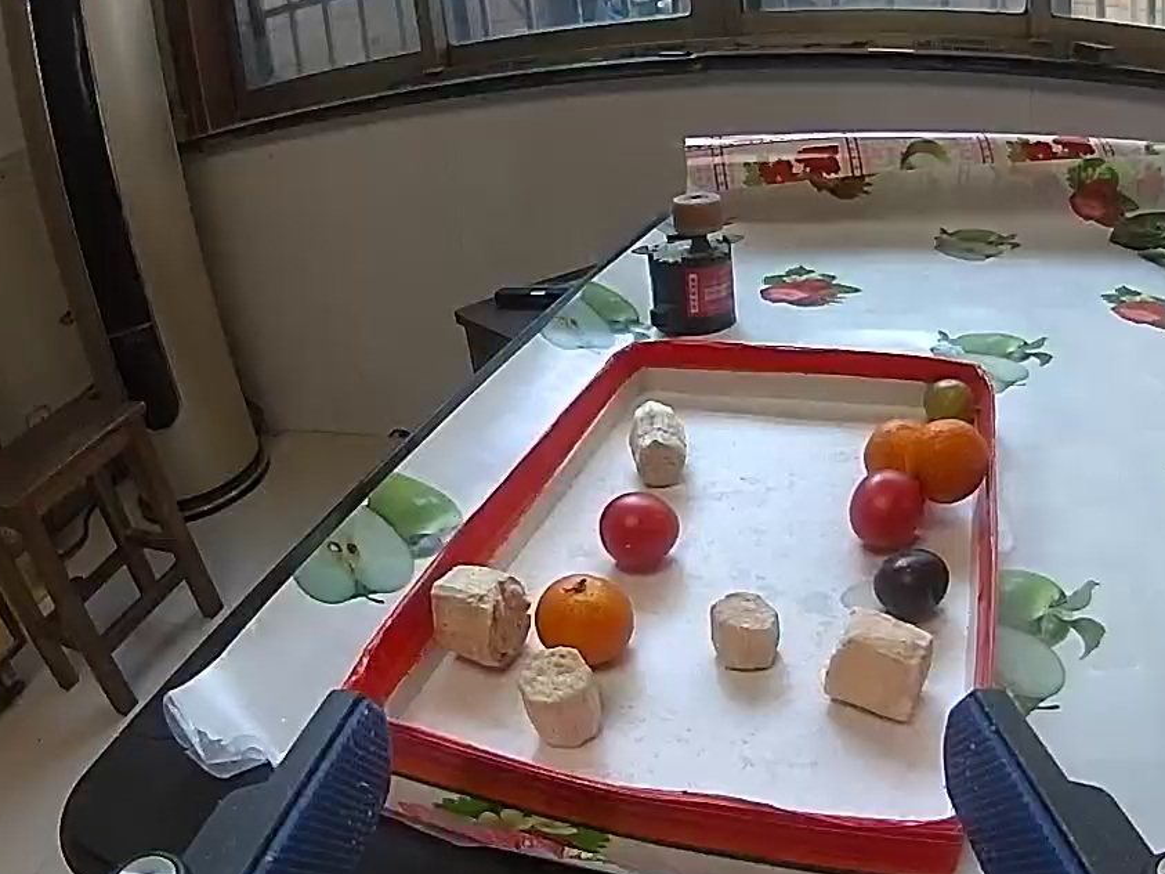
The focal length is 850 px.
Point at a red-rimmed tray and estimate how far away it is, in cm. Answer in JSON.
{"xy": [704, 759], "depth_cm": 26.4}
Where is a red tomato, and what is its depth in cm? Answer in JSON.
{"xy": [887, 504], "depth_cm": 33.9}
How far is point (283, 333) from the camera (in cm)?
205.5
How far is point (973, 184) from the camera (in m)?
0.76
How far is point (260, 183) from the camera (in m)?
1.84
